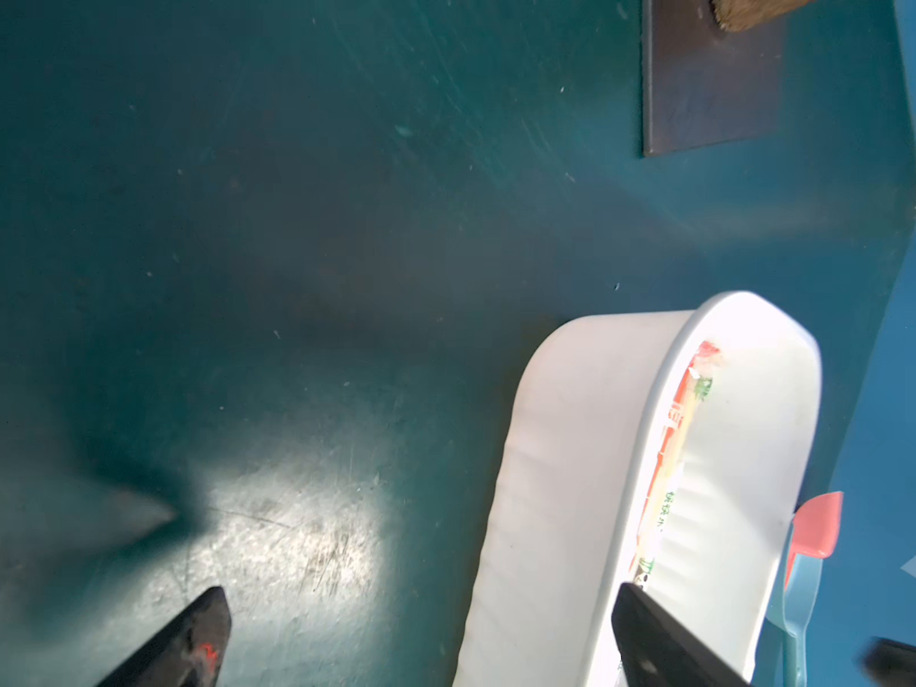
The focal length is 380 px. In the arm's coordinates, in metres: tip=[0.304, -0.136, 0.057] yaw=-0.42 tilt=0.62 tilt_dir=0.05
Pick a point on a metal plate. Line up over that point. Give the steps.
Metal plate: pixel (713, 72)
Going straight down, the gripper lands at: (356, 495)
Gap right in the picture ≈ 0.193 m
Gap up in the picture ≈ 0.162 m
Picture right, in the arm's axes = (cos(yaw), sin(yaw)) = (cos(-0.42), sin(-0.42)) = (0.913, -0.408)
Picture up, in the arm's axes = (-sin(yaw), cos(yaw)) = (0.408, 0.913)
Move = gap right × picture right + gap up × picture up = 0.193 × (0.913, -0.408) + 0.162 × (0.408, 0.913) = (0.242, 0.069) m
New position = tip + move = (0.304, -0.136) + (0.242, 0.069) = (0.546, -0.067) m
Length of the move = √(0.242² + 0.069²) = 0.252 m
Lined up before the move (within 0.02 m)? 0.252 ≥ 0.02, so no
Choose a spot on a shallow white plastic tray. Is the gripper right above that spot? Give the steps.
Shallow white plastic tray: pixel (606, 368)
Going straight down, the gripper lands at: (356, 495)
Gap right in the picture ≈ 0.066 m
Gap up in the picture ≈ 0.041 m
Picture right, in the arm's axes = (cos(yaw), sin(yaw)) = (cos(-0.42), sin(-0.42)) = (0.913, -0.408)
Picture up, in the arm's axes = (-sin(yaw), cos(yaw)) = (0.408, 0.913)
Move = gap right × picture right + gap up × picture up = 0.066 × (0.913, -0.408) + 0.041 × (0.408, 0.913) = (0.077, 0.011) m
New position = tip + move = (0.304, -0.136) + (0.077, 0.011) = (0.381, -0.125) m
Length of the move = √(0.077² + 0.011²) = 0.078 m
Lined up (within 0.02 m)? 0.078 ≥ 0.02, so no
